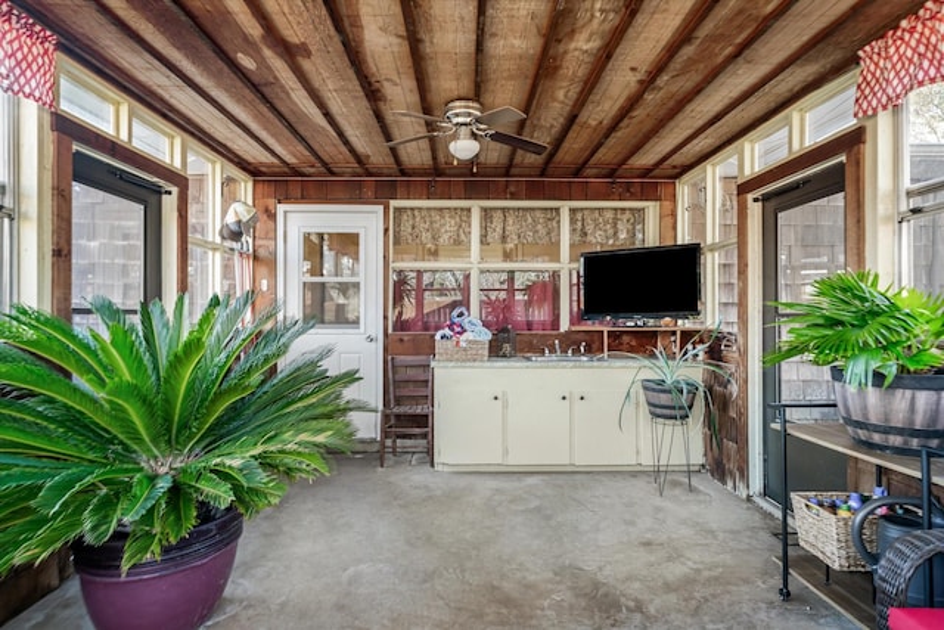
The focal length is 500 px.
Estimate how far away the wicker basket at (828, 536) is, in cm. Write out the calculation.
Opposite edges: (792, 525), (876, 525)
True span ≈ 31.9 cm
Apparent span = 876 − 792 = 84 px
Depth = focal length × true span / apparent span = 500 × 31.9 / 84 = 189.9 cm
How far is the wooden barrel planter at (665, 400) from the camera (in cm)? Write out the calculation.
Opposite edges: (641, 390), (697, 390)
True span ≈ 37.2 cm
Apparent span = 697 − 641 = 56 px
Depth = focal length × true span / apparent span = 500 × 37.2 / 56 = 332.1 cm
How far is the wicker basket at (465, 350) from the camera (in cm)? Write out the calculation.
Opposite edges: (434, 350), (489, 351)
True span ≈ 41.9 cm
Apparent span = √((489 − 434)² + (351 − 350)²) = 55 px
Depth = focal length × true span / apparent span = 500 × 41.9 / 55 = 380.9 cm
